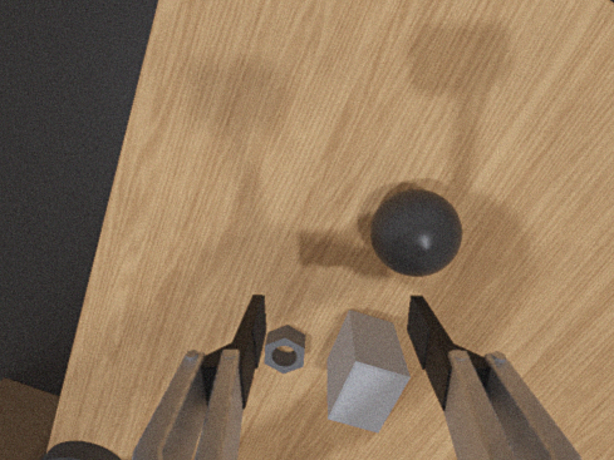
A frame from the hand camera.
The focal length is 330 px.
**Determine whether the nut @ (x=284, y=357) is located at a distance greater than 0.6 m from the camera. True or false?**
false

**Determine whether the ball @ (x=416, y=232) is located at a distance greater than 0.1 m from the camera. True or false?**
true

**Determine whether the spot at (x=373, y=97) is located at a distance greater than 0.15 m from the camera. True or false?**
true

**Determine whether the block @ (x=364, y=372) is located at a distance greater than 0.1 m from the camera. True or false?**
true

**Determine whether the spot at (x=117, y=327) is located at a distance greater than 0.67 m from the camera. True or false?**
false

